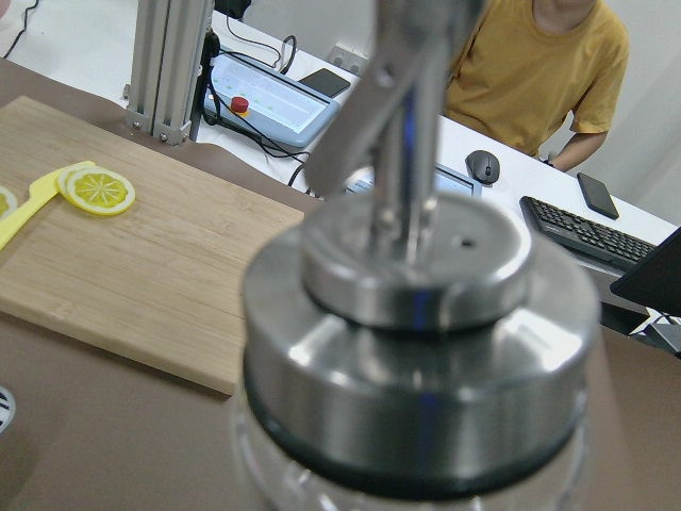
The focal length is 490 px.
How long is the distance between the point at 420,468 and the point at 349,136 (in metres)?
0.098

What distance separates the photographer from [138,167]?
513 millimetres

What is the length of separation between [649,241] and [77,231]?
1.187m

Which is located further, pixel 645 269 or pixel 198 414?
pixel 645 269

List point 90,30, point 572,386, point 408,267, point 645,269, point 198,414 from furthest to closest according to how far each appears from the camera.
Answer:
point 90,30 > point 645,269 > point 198,414 > point 572,386 > point 408,267

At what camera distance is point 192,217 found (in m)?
0.490

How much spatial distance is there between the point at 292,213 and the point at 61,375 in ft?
0.919

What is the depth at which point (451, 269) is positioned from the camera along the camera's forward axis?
0.150 metres

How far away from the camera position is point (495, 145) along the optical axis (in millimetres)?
1211

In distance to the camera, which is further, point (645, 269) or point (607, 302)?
point (607, 302)

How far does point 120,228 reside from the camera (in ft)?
1.470

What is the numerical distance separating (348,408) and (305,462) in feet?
0.094

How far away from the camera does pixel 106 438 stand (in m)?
0.337

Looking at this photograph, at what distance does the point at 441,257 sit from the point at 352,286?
1.19 inches

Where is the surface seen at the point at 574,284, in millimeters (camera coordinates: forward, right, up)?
(184, 87, -12)

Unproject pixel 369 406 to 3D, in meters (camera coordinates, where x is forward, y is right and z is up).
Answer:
(0.138, 0.008, -0.043)

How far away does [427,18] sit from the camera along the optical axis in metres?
0.126

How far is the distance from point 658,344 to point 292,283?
0.806 m

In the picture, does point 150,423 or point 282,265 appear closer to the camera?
point 282,265

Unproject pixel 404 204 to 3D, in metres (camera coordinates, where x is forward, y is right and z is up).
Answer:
(0.151, 0.019, 0.015)

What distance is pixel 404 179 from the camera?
147 mm

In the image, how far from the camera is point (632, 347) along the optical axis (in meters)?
0.642

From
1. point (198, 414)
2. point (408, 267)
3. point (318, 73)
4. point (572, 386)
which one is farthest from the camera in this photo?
point (318, 73)
